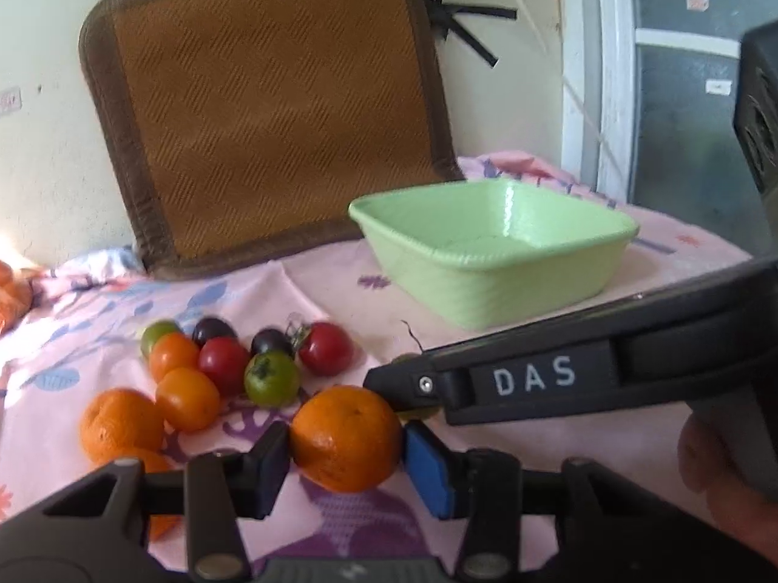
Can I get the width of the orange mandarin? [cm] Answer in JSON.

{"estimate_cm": 3.6}

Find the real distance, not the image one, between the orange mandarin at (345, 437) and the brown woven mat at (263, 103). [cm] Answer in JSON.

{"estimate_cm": 40.3}

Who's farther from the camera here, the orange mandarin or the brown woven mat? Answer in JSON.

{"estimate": "brown woven mat"}

